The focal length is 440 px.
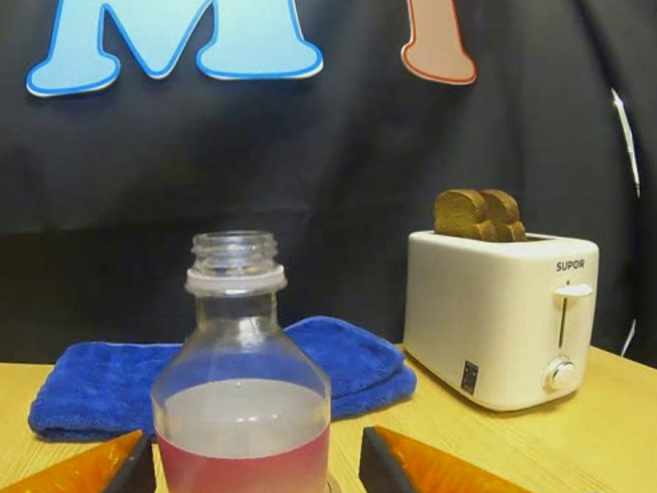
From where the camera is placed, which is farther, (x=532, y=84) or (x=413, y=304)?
(x=532, y=84)

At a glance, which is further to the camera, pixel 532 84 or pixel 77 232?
pixel 532 84

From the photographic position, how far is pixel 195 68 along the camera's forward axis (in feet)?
1.496

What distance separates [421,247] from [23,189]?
47.3cm

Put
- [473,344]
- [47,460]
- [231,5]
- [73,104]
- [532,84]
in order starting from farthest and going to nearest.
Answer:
[532,84] > [231,5] > [73,104] > [473,344] > [47,460]

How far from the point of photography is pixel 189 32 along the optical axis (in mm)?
449

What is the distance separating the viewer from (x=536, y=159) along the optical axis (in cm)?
61.8

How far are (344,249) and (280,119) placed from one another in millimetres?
199

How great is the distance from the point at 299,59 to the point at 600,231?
611 millimetres

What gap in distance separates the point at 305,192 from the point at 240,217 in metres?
0.086

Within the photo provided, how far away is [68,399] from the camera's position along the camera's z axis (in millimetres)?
281

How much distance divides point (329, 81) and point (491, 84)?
0.272m

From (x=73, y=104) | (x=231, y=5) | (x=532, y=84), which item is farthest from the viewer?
(x=532, y=84)

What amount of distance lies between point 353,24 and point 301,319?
456 mm

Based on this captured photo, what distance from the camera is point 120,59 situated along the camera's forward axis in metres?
0.426

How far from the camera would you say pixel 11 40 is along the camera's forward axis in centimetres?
37.3

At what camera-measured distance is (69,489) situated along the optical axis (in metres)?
0.086

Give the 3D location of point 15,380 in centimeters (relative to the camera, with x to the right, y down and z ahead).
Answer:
(-35.4, 17.9, 36.7)

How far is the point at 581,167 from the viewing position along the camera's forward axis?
2.116ft

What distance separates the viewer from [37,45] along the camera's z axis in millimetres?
388

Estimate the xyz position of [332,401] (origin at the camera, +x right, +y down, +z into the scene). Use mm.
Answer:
(8, 153, 349)

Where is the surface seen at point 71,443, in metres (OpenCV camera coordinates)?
(-0.202, 0.185, 0.263)

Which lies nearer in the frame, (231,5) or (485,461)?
(485,461)
